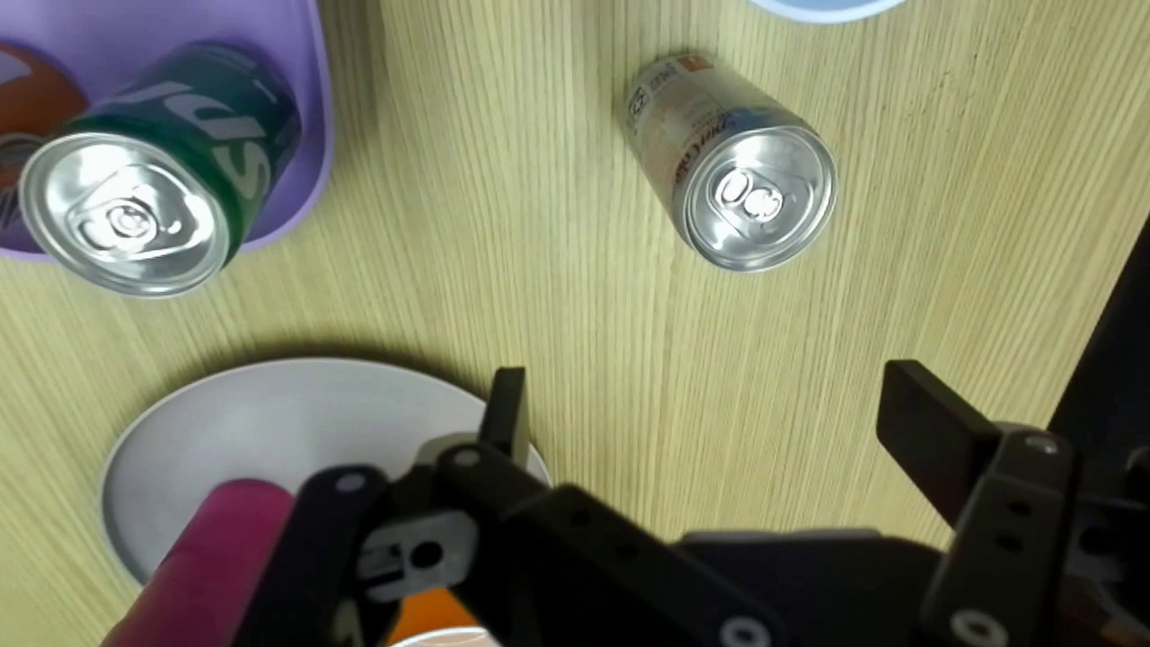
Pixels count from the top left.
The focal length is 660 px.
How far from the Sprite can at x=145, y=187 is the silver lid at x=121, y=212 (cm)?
About 1.2 centimeters.
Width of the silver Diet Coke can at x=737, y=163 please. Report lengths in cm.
About 5.3 centimeters.
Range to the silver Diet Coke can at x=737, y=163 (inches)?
About 8.4 inches.
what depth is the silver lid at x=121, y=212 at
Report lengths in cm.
About 19.3 centimeters.
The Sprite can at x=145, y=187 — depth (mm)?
About 190 millimeters.
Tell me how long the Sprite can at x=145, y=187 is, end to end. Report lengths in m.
About 0.106 meters.
